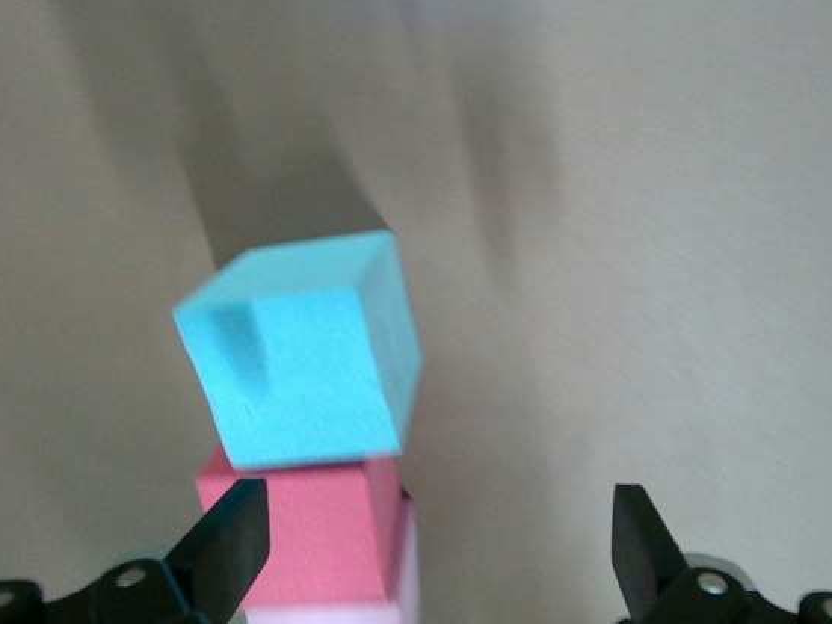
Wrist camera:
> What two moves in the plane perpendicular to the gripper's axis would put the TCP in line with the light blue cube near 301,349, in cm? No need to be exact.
Left: 4 cm and up: 4 cm
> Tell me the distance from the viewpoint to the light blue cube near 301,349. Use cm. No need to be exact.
17 cm
